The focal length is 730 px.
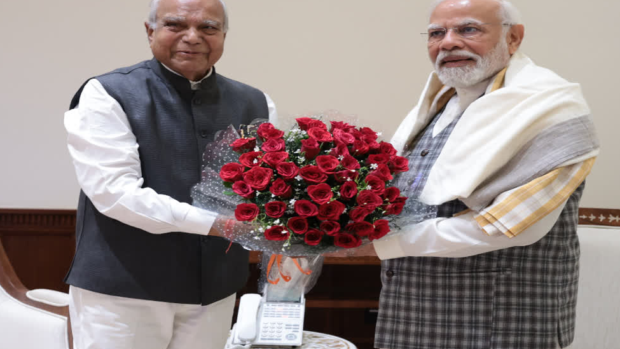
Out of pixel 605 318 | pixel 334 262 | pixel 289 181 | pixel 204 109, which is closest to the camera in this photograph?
pixel 289 181

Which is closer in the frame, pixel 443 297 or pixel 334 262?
pixel 443 297

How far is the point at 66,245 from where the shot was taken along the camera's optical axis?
12.8 feet

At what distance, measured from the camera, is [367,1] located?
3949mm

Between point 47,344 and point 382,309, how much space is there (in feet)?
4.46

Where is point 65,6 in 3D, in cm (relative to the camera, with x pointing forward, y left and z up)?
(381, 129, 89)

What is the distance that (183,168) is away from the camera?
80.9 inches

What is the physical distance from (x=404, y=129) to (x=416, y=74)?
1.78m

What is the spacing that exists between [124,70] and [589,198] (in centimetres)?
279

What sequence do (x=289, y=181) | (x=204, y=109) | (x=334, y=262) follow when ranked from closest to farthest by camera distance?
(x=289, y=181)
(x=204, y=109)
(x=334, y=262)

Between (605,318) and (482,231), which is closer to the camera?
(482,231)

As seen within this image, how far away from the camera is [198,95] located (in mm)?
2137

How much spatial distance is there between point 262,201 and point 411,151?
616 millimetres

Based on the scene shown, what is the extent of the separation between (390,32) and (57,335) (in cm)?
233

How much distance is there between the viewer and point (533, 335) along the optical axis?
1.88 m

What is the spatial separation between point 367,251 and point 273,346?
961 millimetres

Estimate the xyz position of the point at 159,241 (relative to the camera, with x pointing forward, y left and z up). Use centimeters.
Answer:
(204, 42, -19)

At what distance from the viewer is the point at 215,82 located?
2195 millimetres

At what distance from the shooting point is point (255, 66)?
3920 millimetres

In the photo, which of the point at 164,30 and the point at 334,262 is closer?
the point at 164,30

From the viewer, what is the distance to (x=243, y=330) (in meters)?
2.73

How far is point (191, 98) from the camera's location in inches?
83.9

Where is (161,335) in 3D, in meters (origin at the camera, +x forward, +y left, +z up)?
(2.04, 0.42, -0.45)
